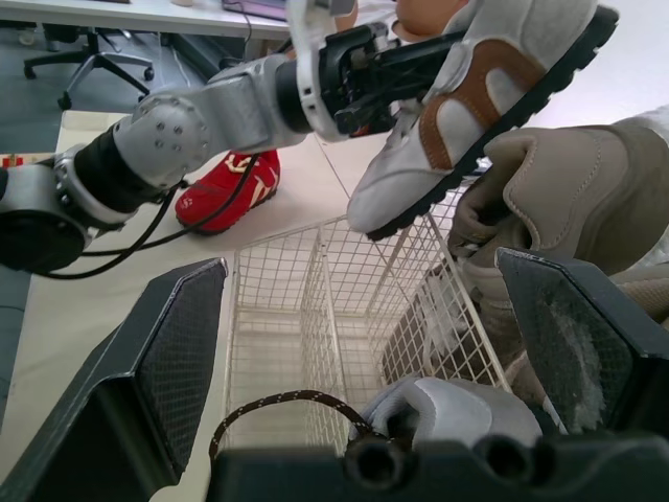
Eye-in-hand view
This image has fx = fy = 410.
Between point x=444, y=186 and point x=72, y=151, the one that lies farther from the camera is point x=72, y=151.
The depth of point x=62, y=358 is 33.8 centimeters.
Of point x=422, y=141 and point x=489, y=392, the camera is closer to point x=489, y=392.
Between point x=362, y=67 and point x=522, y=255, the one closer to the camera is point x=522, y=255.
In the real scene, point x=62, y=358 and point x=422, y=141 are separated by 33.7 centimeters, point to point.
